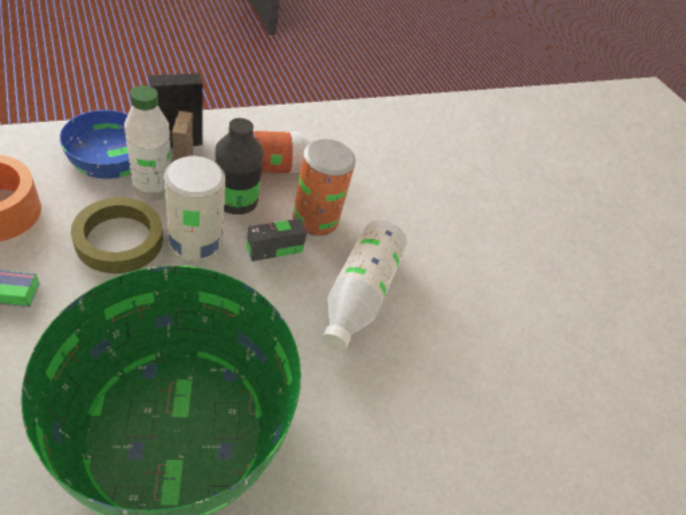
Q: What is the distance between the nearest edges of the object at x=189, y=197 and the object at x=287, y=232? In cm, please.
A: 3
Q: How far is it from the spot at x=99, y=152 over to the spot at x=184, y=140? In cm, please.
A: 14
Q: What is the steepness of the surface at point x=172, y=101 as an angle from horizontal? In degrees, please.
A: 90
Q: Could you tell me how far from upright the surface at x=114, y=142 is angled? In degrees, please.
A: 90
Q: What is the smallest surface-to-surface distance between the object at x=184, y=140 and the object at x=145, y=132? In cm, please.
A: 1
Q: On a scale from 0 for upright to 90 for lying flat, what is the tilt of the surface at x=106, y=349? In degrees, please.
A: 15
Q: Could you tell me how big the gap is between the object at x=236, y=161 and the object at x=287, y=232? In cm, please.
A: 6
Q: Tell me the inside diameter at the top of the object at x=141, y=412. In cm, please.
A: 22
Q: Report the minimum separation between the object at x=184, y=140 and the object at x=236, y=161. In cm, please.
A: 5
